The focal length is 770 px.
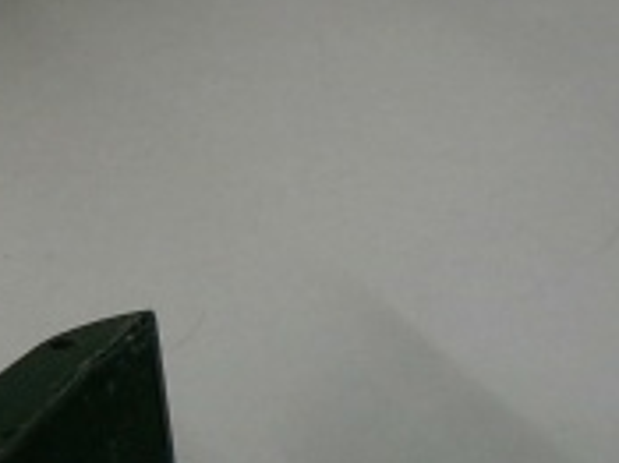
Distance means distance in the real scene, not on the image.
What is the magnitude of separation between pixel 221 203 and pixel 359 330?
0.040 m

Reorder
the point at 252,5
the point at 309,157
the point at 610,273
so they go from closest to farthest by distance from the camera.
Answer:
the point at 610,273 < the point at 309,157 < the point at 252,5

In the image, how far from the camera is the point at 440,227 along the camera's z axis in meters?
0.135

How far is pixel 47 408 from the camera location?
0.072 meters

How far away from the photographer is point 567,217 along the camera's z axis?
0.422 ft

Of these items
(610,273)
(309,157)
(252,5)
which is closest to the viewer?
(610,273)

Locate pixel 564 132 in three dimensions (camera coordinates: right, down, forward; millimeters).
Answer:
(47, -19, 138)

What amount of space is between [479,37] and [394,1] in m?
0.022

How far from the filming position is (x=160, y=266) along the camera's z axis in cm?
14.9

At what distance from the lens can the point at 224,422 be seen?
12.8cm

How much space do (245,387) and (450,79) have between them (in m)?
0.072

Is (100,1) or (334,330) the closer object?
(334,330)

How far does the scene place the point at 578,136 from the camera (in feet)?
0.450

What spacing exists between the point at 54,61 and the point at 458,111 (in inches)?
3.71

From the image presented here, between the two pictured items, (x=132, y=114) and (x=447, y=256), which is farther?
(x=132, y=114)

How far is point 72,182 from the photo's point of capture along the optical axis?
16.7cm

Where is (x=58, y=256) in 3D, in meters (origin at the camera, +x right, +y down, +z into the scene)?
(-0.046, 0.005, 0.158)

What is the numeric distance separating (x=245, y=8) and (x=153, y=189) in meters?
0.049

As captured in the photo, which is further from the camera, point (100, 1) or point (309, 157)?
point (100, 1)

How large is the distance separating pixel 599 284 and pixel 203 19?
0.109 metres

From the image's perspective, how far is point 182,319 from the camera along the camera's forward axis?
0.141 meters

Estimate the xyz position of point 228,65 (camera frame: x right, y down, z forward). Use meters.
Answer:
(-0.016, -0.035, 0.173)

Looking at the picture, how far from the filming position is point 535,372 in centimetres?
11.6
